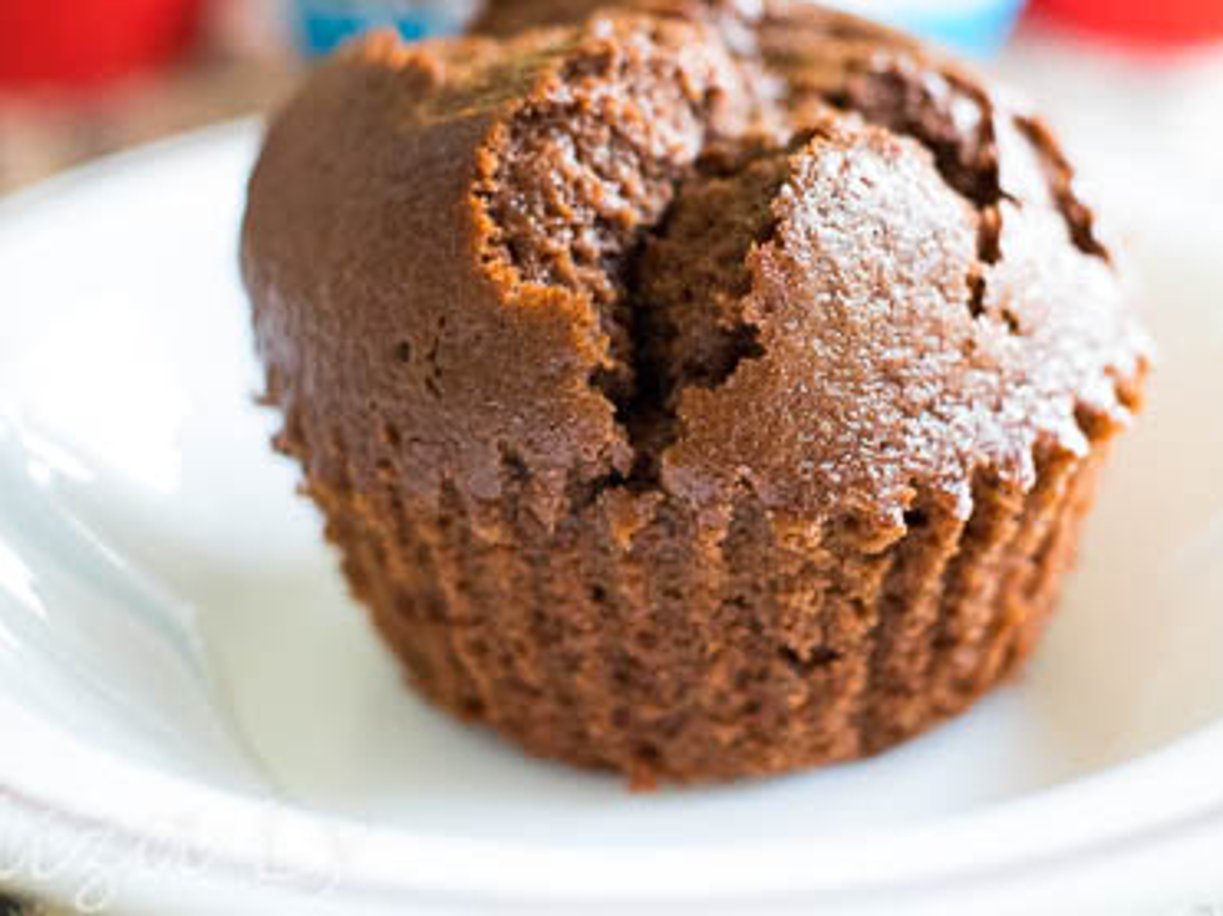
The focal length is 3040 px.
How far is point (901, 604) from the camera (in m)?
0.226
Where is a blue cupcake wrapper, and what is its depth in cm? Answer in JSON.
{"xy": [449, 14], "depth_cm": 31.8}
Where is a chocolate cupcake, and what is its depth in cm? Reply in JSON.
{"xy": [684, 367], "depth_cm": 21.9}
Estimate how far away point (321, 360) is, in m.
0.223
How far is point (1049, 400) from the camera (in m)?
0.223
